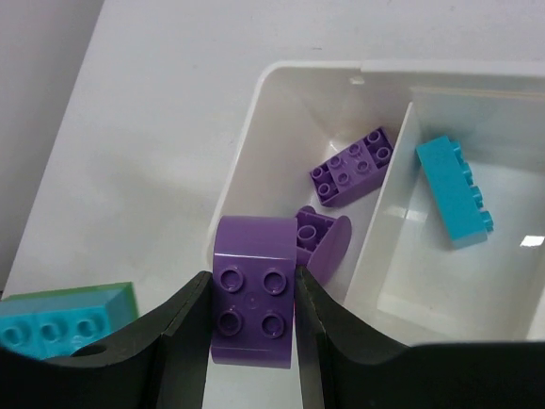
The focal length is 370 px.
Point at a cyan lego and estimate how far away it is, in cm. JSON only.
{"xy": [458, 198], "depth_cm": 21.2}
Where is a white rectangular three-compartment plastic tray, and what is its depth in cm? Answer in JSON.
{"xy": [423, 291], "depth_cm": 24.4}
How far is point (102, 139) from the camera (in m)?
0.484
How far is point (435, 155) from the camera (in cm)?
22.3
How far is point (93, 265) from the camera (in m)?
0.445
